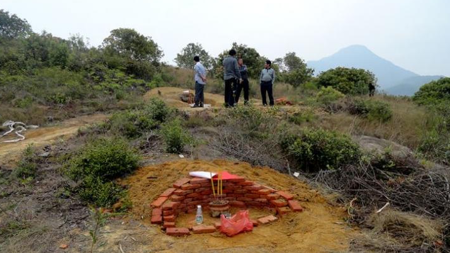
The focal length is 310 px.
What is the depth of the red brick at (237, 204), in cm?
468.4
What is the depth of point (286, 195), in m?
4.570
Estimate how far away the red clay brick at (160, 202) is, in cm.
412.1
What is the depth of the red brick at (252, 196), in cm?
467.2
